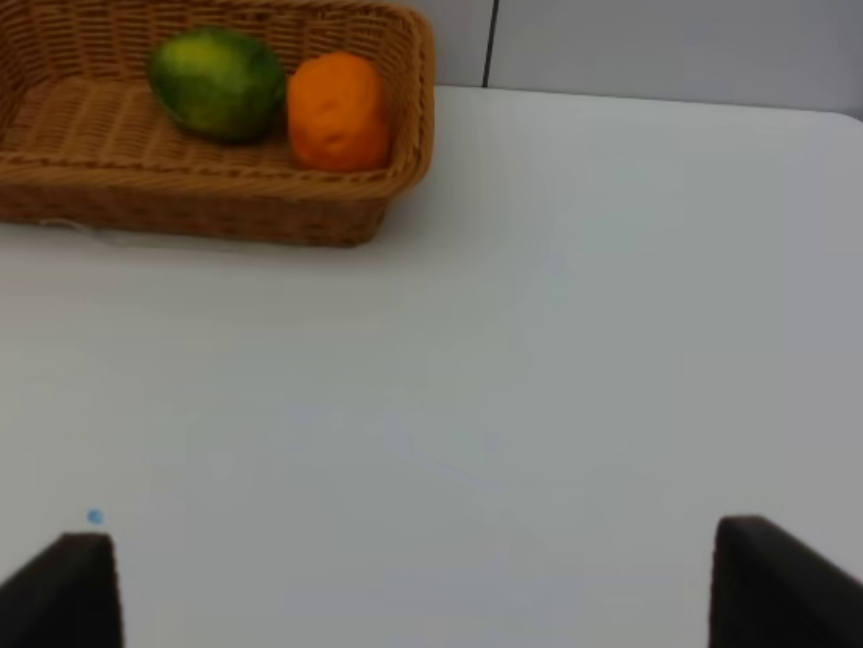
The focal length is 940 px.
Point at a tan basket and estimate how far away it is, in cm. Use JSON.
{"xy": [150, 204], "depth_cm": 52.0}
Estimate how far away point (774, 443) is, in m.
0.466
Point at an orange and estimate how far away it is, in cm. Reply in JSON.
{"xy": [340, 112], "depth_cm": 52.2}
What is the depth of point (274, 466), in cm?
44.8
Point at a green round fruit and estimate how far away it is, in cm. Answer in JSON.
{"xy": [215, 83], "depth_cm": 55.0}
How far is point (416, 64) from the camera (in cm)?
56.6
